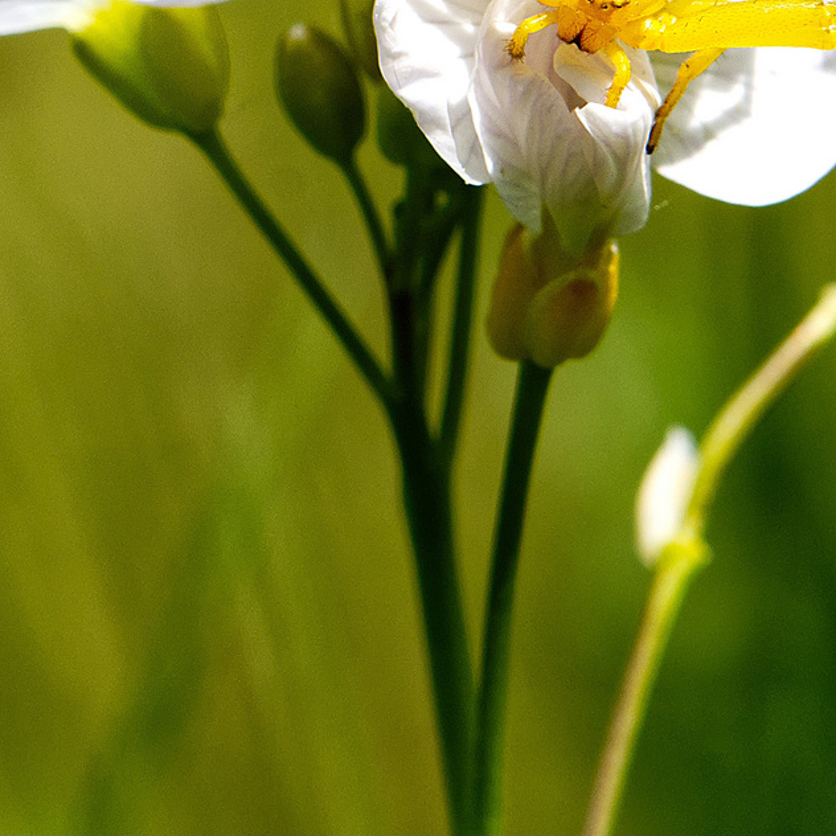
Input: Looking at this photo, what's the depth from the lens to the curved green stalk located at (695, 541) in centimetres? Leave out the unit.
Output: 6.9
